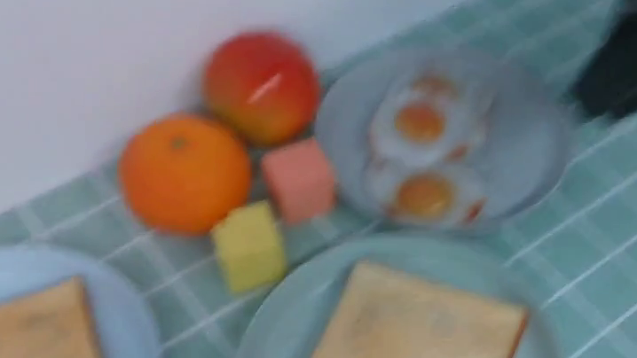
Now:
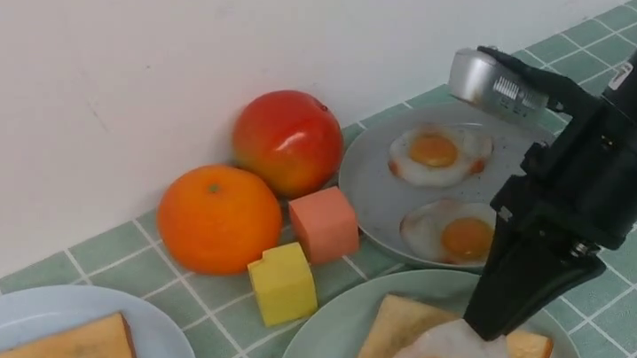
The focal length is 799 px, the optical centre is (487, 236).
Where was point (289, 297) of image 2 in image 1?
[256, 261]
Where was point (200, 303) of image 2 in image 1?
[163, 264]
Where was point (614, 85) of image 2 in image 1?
moved
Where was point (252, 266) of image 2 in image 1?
[218, 226]
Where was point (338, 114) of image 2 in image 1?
[315, 55]
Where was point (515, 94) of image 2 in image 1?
moved
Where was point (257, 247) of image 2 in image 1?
[224, 206]
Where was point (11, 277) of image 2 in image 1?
out of view
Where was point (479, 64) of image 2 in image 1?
moved
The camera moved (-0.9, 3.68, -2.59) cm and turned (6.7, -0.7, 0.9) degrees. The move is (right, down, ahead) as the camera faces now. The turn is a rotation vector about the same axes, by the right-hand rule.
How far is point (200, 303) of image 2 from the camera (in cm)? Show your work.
Match in image 1: (163, 264)
Lens distortion: small
Corrected for the turn = (163, 264) rotated by (-6.7, 0.7, -0.9) degrees = (172, 363)
Shift in y = 363 − 303 = 60 px
Pixels from centre = 363 − 236 = 127 px
Depth = (focal length × move down − pixels from centre × move ahead) ÷ shift = (799 × 3.68 − 127 × (-2.59)) ÷ 60 = (2940.32 − (-328.93)) ÷ 60 = 3269.25 ÷ 60 = 54.5 cm
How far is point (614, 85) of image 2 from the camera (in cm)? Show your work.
Match in image 1: it moved, so can't triangulate
Depth by eye ≈ 40.2 cm
